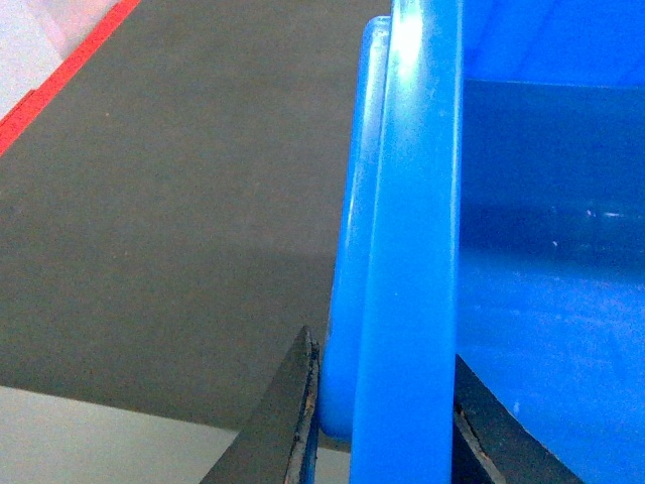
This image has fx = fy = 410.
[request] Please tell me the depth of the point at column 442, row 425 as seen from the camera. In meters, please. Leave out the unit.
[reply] 0.061
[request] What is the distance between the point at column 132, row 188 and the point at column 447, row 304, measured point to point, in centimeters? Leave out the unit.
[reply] 48.5
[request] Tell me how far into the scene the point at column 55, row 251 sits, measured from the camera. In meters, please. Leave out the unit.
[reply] 0.428
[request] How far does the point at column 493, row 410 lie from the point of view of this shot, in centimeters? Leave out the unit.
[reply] 7.5
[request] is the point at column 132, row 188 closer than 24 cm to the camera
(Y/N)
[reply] N.
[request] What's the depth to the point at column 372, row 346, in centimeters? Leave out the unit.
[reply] 6.5
